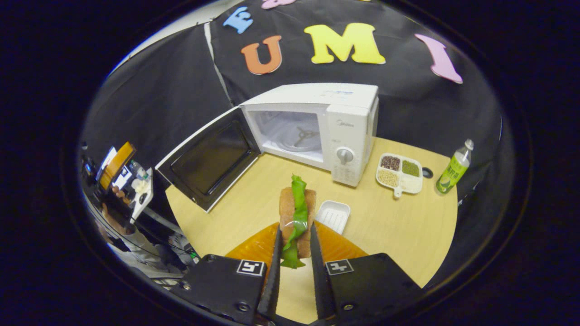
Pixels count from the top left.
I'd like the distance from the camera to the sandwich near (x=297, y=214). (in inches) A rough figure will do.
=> approximately 5 inches
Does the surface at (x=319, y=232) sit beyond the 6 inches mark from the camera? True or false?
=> false
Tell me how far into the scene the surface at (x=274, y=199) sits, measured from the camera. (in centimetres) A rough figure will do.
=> approximately 43 centimetres
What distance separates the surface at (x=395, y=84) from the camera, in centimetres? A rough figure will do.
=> approximately 38 centimetres
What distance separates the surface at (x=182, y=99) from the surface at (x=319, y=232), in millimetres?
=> approximately 1272 millimetres
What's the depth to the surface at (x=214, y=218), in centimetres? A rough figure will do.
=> approximately 41 centimetres
